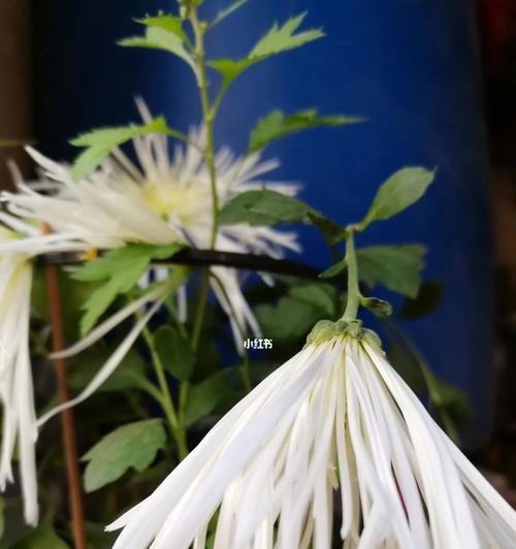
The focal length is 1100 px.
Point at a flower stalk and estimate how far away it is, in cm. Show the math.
Position in the image: (352, 279)
Opposite edges: (351, 227), (352, 321)
Size in pixels = sqrt((352 - 351)^2 + (321 - 227)^2) = 94 px
Physical size: about 3.3 cm
Distance from the camera = focal length * physical size / size in pixels = 1100 * 3.3 / 94 = 38.6 cm
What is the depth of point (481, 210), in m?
0.646
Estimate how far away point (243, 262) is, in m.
0.459
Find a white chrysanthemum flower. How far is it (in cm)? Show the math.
Position in the image: (160, 206)
Opposite edges: (3, 194), (294, 235)
Size in pixels = sqrt((294 - 3)^2 + (235 - 194)^2) = 294 px
Physical size: about 14.7 cm
Distance from the camera = focal length * physical size / size in pixels = 1100 * 14.7 / 294 = 55.0 cm
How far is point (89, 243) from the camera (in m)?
0.472
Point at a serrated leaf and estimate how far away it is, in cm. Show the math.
Position in the image: (291, 126)
Opposite edges: (251, 134), (362, 119)
Size in pixels = sqrt((362 - 251)^2 + (134 - 119)^2) = 112 px
Physical size: about 4.9 cm
Distance from the camera = focal length * physical size / size in pixels = 1100 * 4.9 / 112 = 48.1 cm
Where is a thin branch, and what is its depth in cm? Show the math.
Position in the image: (207, 262)
Opposite edges: (40, 256), (319, 270)
Size in pixels = sqrt((319 - 40)^2 + (270 - 256)^2) = 279 px
Physical size: about 11.7 cm
Distance from the camera = focal length * physical size / size in pixels = 1100 * 11.7 / 279 = 46.1 cm
